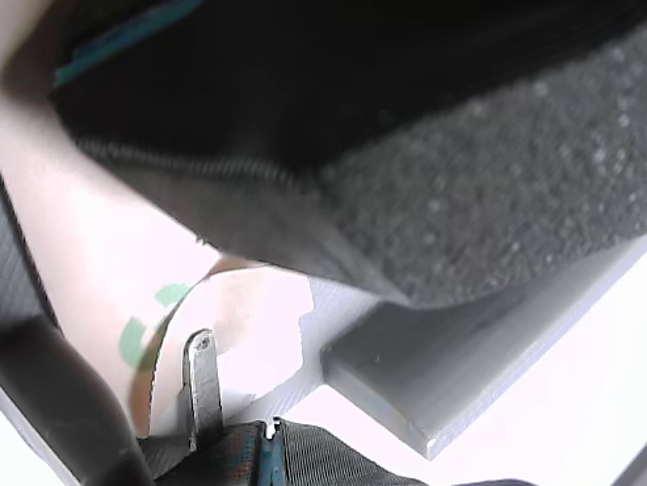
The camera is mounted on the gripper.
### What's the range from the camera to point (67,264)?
8.9 cm

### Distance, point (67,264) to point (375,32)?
4.7 cm

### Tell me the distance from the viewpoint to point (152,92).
6.3 cm

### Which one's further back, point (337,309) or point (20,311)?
point (337,309)

